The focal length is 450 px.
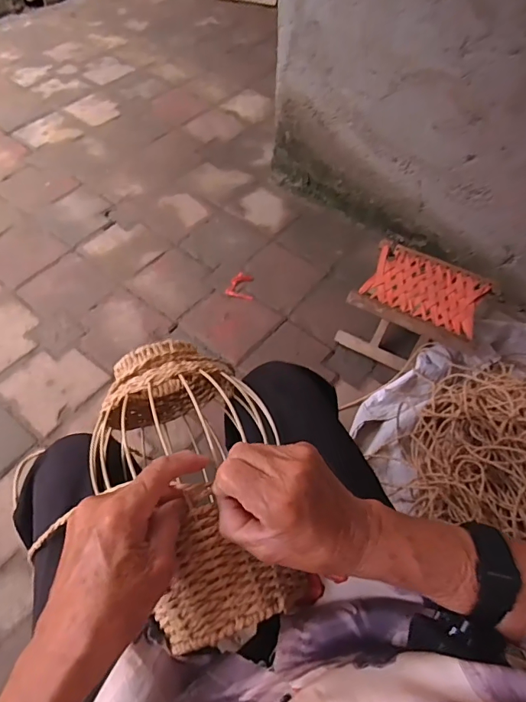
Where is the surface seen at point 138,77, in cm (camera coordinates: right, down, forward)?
(-50.7, -111.5, 182.2)

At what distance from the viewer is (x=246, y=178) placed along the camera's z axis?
1.546 metres

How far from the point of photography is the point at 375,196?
1308 millimetres

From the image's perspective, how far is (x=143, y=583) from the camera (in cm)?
26.2

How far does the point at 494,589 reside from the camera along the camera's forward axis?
12.22 inches

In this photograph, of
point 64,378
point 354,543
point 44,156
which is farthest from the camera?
point 44,156

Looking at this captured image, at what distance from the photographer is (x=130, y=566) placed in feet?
0.857

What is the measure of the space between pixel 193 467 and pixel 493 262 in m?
1.183

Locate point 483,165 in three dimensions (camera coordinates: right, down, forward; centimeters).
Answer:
(52.0, -43.7, 105.2)

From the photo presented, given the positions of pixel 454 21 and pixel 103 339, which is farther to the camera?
pixel 103 339

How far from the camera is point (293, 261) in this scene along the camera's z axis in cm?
130.3

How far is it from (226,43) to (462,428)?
6.557 ft

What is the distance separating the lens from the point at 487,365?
1064mm

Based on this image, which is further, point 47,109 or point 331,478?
point 47,109

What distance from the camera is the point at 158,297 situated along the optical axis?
3.946 ft

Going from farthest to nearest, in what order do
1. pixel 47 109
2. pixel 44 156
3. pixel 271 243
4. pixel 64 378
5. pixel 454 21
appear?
pixel 47 109, pixel 44 156, pixel 271 243, pixel 64 378, pixel 454 21

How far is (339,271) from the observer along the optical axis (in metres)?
1.278

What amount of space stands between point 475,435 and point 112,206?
120.8 cm

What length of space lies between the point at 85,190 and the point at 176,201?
0.296m

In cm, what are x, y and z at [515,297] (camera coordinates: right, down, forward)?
(71.6, -15.3, 126.6)

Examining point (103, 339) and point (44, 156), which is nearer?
point (103, 339)

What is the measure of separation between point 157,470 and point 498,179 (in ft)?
3.580

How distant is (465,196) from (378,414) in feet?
1.972
